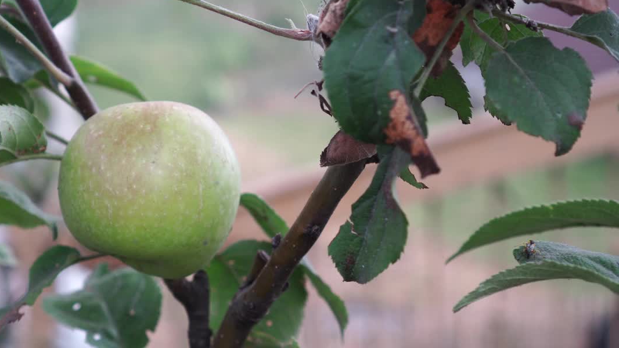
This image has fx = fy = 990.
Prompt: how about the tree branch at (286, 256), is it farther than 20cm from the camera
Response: Yes.

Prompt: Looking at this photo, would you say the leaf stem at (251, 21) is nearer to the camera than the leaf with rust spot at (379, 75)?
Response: No.

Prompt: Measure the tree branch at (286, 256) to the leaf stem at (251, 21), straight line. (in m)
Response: Around 0.096m.

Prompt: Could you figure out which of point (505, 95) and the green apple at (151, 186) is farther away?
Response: The green apple at (151, 186).

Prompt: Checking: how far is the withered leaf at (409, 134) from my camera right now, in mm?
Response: Around 317mm.

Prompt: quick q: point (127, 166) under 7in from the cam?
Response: No.

